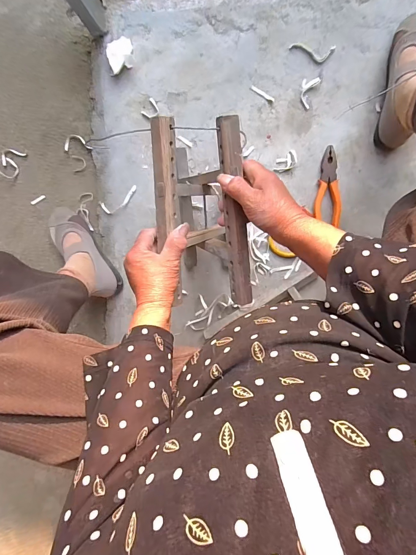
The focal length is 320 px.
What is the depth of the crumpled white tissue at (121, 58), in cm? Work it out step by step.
Opposite edges: (119, 37), (119, 74)
Physical size ~ 7.4 cm
Size in the image = 74 - 37 = 37 px
Depth = focal length * physical size / size in the image = 320 * 7.4 / 37 = 64.0 cm
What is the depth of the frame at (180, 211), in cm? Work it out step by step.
Opposite edges: (224, 115), (238, 308)
Physical size ~ 33.8 cm
Size in the image = sqrt((238 - 224)**2 + (308 - 115)**2) = 194 px
Depth = focal length * physical size / size in the image = 320 * 33.8 / 194 = 55.8 cm
